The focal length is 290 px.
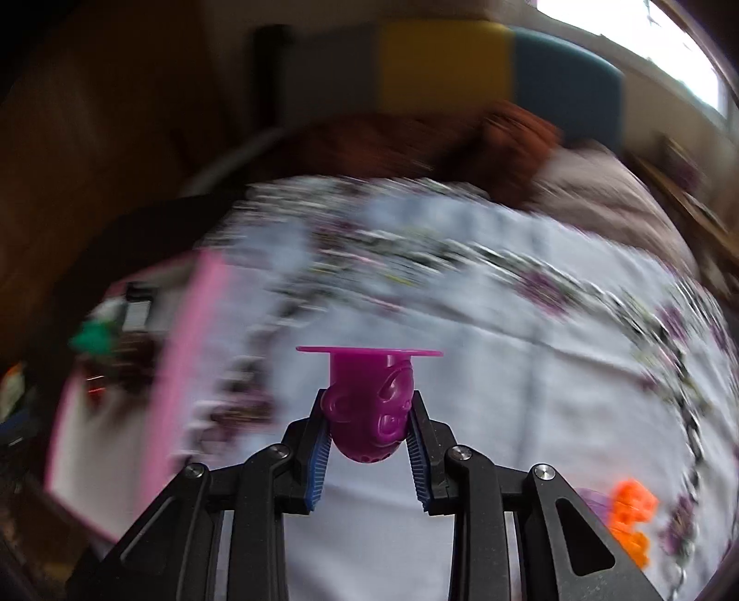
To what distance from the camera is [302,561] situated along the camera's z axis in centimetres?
12.5

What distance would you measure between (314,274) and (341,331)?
0.248 feet

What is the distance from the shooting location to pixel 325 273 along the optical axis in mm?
268

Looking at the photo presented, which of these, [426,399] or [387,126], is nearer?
[426,399]

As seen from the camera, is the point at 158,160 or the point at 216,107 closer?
the point at 158,160

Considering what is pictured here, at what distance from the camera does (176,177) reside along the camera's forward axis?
91.2 centimetres

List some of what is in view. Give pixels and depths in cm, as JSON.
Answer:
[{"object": "white flowered tablecloth", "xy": [485, 347], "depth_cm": 21.0}, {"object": "magenta plastic toy", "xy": [370, 407], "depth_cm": 9.3}]

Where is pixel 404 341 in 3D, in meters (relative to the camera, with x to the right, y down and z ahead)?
(0.028, 0.014, 0.218)

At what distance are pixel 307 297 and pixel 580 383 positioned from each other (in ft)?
0.821

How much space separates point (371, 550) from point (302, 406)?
4.30 inches

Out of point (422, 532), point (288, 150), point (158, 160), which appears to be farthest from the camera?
point (158, 160)

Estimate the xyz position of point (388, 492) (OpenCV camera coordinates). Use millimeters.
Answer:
(13, 104, 153)

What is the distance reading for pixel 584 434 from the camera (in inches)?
6.14

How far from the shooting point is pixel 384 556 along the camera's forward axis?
12.7cm

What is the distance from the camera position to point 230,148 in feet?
3.749

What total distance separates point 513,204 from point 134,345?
59.1cm

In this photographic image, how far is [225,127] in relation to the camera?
1.053 metres

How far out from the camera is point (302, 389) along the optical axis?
0.649 ft
